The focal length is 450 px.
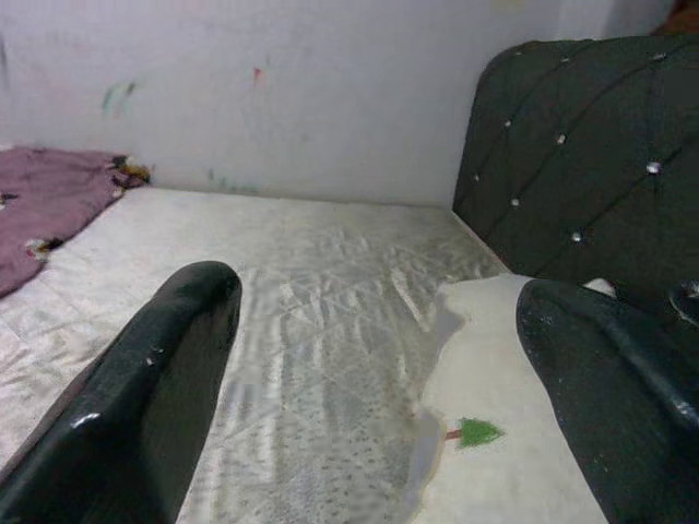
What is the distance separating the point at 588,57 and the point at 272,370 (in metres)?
0.906

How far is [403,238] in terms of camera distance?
127.0cm

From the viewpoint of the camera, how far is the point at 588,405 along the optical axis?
7.7cm

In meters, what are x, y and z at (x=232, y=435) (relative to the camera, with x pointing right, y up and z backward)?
(-0.160, -0.228, -0.578)

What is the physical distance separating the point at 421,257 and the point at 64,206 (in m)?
0.941

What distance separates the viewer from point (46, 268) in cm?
90.7

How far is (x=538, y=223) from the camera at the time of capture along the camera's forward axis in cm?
102.9

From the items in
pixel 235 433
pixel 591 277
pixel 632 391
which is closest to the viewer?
pixel 632 391

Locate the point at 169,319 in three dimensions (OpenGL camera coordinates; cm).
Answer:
(-3.0, -1.0, -7.3)

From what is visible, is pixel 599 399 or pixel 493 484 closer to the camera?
pixel 599 399

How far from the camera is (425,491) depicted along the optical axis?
16.80 inches

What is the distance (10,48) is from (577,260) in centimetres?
160.9

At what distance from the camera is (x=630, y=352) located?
2.62 inches

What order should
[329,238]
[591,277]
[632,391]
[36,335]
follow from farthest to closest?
1. [329,238]
2. [591,277]
3. [36,335]
4. [632,391]

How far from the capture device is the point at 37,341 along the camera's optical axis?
702mm

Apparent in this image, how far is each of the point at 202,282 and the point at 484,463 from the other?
0.415 metres

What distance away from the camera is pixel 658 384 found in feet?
0.200

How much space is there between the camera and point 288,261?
105.9 cm

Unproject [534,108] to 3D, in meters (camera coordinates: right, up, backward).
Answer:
(0.439, 0.372, -1.075)

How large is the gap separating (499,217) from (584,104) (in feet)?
1.246

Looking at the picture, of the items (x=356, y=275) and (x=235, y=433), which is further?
(x=356, y=275)

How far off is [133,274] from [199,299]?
94.6 centimetres
